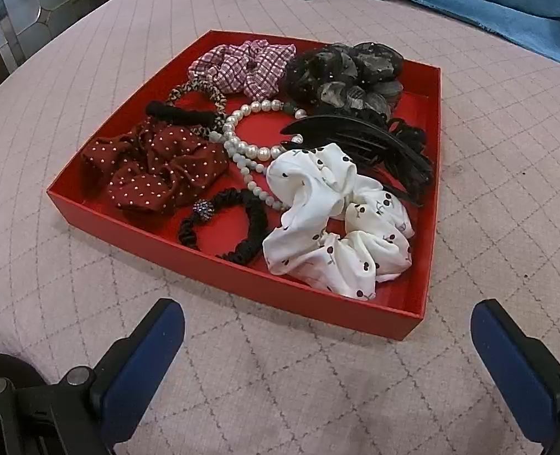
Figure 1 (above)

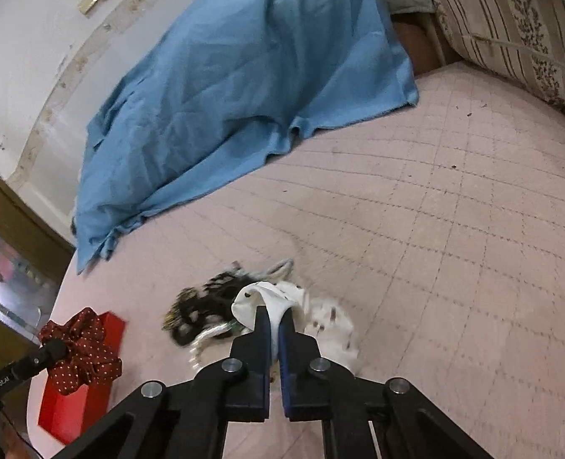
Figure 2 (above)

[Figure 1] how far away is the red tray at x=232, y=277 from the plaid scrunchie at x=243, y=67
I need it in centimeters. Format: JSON {"value_cm": 18.7}
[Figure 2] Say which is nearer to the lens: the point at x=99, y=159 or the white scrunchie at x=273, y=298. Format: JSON {"value": "white scrunchie at x=273, y=298"}
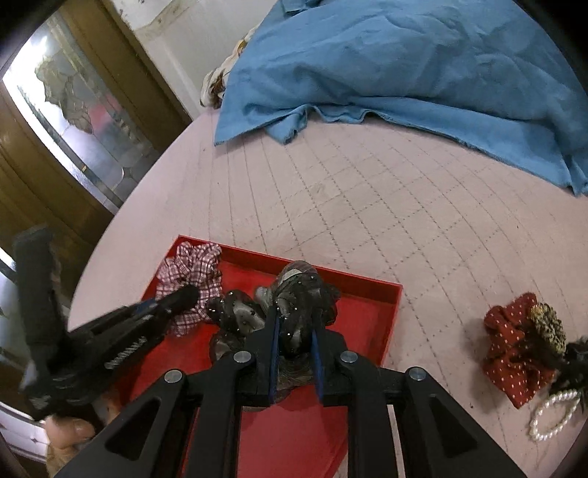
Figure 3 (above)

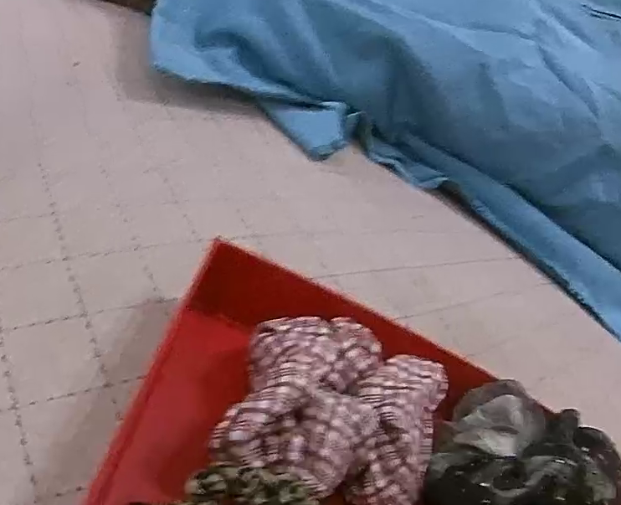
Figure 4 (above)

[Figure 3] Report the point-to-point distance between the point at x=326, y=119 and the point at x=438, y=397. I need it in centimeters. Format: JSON {"value_cm": 39.9}
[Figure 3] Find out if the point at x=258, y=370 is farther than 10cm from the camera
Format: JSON {"value": false}
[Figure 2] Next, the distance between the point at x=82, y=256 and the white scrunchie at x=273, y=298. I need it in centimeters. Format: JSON {"value_cm": 75.0}
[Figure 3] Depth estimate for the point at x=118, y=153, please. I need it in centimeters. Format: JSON {"value_cm": 66.8}
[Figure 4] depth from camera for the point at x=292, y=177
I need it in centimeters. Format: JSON {"value_cm": 35.5}
